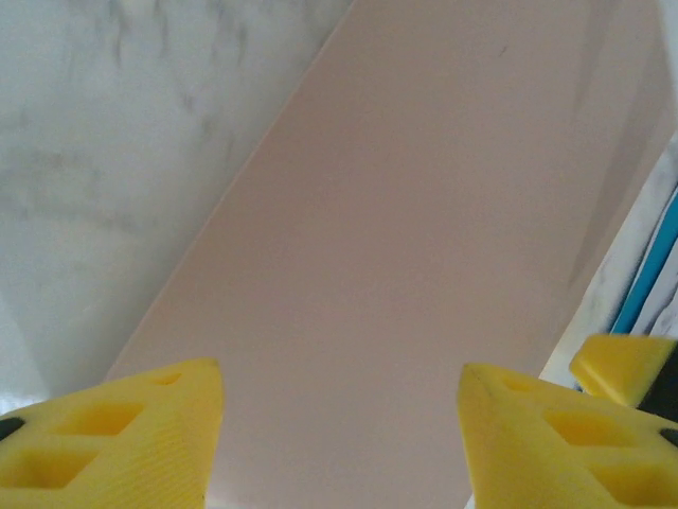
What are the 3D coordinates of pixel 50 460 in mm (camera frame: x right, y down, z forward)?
(-41, 30, 59)

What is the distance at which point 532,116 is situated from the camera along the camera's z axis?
0.204 m

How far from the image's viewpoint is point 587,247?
0.263 metres

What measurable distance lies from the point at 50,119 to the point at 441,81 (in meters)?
0.138

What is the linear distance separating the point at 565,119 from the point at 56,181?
9.10 inches

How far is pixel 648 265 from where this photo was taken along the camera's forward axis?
318 millimetres

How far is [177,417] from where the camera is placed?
2.80 inches

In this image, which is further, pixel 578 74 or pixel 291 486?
pixel 578 74

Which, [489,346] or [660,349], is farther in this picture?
[489,346]

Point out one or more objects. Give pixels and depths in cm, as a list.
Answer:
- cyan strip (650, 278): 32.7 cm

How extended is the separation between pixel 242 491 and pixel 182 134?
140 millimetres

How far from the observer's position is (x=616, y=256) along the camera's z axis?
286mm

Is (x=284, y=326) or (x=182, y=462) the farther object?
(x=284, y=326)

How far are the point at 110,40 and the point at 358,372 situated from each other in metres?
0.151

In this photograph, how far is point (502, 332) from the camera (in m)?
0.236

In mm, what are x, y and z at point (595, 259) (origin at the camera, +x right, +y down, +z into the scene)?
(171, 4, 273)

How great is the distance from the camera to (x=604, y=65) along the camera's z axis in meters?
0.227

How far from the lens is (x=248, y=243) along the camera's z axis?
0.143m
